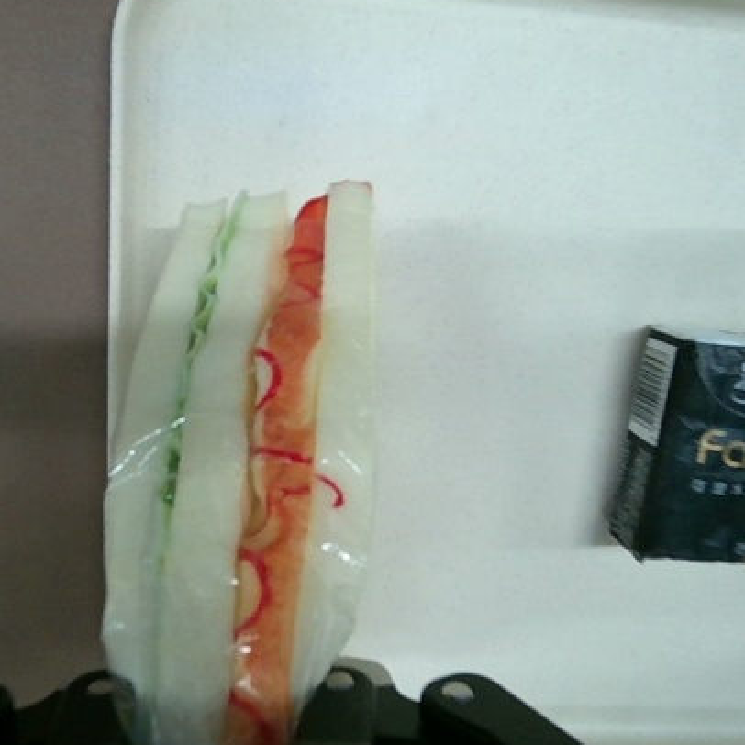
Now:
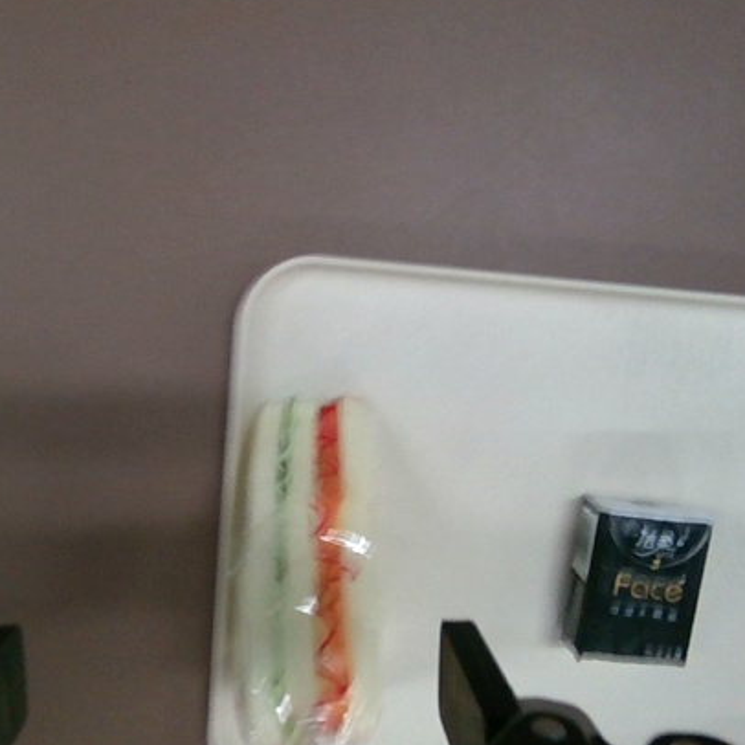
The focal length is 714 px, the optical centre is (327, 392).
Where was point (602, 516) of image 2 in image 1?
[685, 346]
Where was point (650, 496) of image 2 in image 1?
[743, 324]
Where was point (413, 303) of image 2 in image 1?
[396, 17]
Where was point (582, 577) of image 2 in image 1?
[649, 440]
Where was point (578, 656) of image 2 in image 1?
[641, 554]
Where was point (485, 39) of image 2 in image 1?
out of view
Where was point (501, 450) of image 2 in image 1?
[530, 257]
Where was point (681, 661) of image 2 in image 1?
out of view
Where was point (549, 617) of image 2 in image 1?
[593, 505]
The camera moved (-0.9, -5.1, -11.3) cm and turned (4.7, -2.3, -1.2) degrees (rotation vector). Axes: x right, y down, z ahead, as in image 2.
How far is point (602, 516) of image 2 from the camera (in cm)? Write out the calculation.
Match in image 1: (685, 346)
Lens distortion: small
Corrected for the turn = (685, 346) rotated by (-4.7, 2.3, 1.2) degrees = (721, 412)
Disparity in x = 721 − 602 = 119 px
Pixels from centre = 721 − 327 = 394 px
Depth = (focal length × move right − pixels from centre × move ahead) ÷ disparity = (714 × (-0.9) − 394 × (-11.3)) ÷ 119 = (-642.6 − (-4452.2)) ÷ 119 = 3809.6 ÷ 119 = 32.0 cm
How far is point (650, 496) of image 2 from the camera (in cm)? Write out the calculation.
Match in image 1: (743, 324)
Lens distortion: small
Corrected for the turn = (743, 324) rotated by (-4.7, 2.3, 1.2) degrees = (781, 391)
Disparity in x = 781 − 650 = 131 px
Pixels from centre = 781 − 327 = 454 px
Depth = (focal length × move right − pixels from centre × move ahead) ÷ disparity = (714 × (-0.9) − 454 × (-11.3)) ÷ 131 = (-642.6 − (-5130.2)) ÷ 131 = 4487.6 ÷ 131 = 34.3 cm
